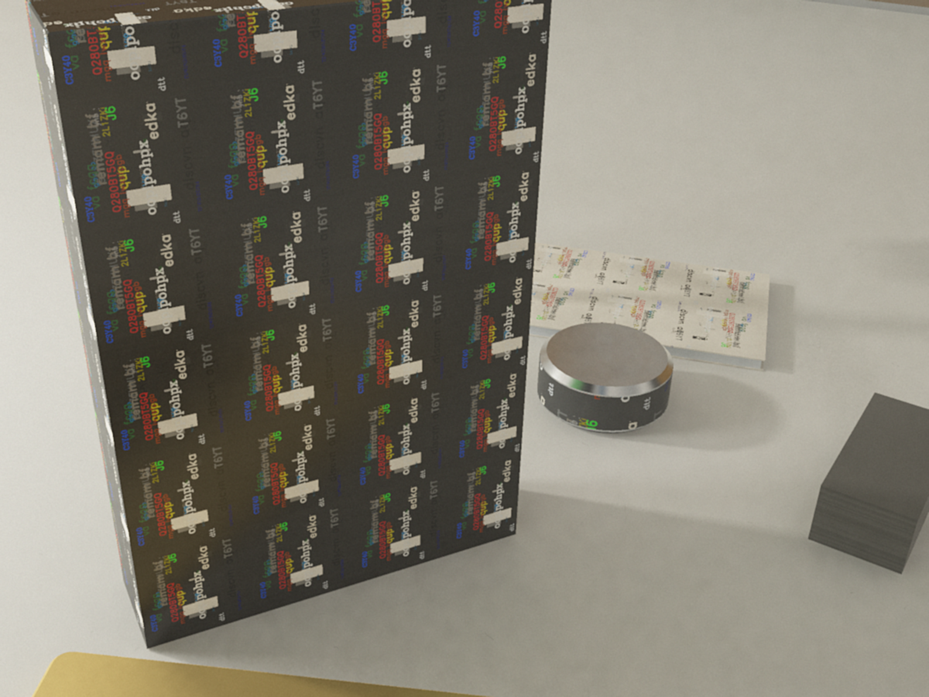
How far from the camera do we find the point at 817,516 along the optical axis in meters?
0.63

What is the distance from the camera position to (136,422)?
0.49 meters

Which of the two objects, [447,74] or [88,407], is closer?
[447,74]

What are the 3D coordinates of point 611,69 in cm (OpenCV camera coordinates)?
(16.9, -32.0, 132.8)

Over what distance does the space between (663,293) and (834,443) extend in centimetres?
19.0

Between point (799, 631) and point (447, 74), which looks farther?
point (799, 631)

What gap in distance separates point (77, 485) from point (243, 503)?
170mm

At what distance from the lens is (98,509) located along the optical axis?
645 millimetres

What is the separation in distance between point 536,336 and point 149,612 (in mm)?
361

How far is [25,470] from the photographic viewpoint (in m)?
0.67

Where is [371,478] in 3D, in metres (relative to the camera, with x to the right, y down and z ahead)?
(-0.046, 0.064, 0.568)

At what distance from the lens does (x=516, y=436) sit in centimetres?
59.9

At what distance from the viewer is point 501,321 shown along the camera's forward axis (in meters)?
0.56

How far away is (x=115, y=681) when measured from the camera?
52.6 centimetres

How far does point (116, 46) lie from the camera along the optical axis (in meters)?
0.41

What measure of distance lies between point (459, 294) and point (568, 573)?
0.565 ft

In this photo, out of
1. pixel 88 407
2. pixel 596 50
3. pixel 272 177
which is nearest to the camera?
pixel 272 177
